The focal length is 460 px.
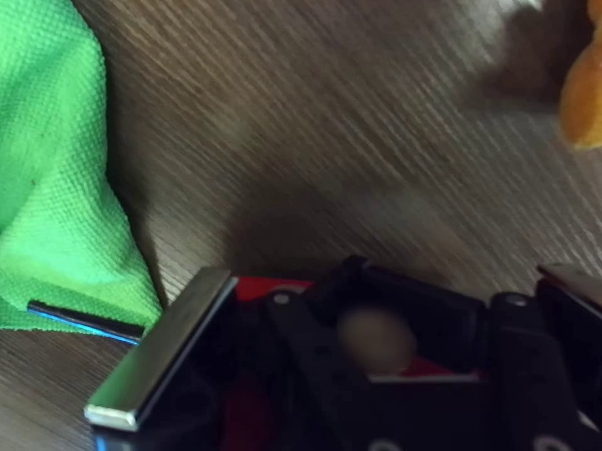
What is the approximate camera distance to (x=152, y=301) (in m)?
0.199

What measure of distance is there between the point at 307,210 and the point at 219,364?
100 mm

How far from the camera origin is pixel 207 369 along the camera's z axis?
9.5 cm

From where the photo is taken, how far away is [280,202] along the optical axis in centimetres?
18.7

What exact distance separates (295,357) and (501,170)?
4.77 inches

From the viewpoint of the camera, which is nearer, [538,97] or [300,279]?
[538,97]

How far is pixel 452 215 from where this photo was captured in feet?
0.622

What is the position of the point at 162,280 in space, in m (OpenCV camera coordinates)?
(-0.062, 0.025, 0.204)

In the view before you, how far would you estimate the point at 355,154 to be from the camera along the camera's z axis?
0.178 metres

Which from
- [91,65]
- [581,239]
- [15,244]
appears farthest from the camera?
[581,239]

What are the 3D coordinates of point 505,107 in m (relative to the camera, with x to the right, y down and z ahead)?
(0.074, -0.043, 0.170)

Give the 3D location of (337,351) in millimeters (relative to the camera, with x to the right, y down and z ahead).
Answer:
(8, 26, 96)

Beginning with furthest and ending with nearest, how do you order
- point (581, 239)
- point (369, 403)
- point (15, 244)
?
1. point (581, 239)
2. point (15, 244)
3. point (369, 403)

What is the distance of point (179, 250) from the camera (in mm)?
197

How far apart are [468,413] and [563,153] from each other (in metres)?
0.129

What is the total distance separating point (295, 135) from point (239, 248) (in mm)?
55

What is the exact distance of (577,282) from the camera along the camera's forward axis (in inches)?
5.25

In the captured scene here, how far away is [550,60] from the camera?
162 mm

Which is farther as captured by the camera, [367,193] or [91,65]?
[367,193]

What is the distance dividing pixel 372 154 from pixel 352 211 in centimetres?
2.5

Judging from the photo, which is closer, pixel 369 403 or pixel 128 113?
pixel 369 403

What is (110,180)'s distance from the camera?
18.2 cm
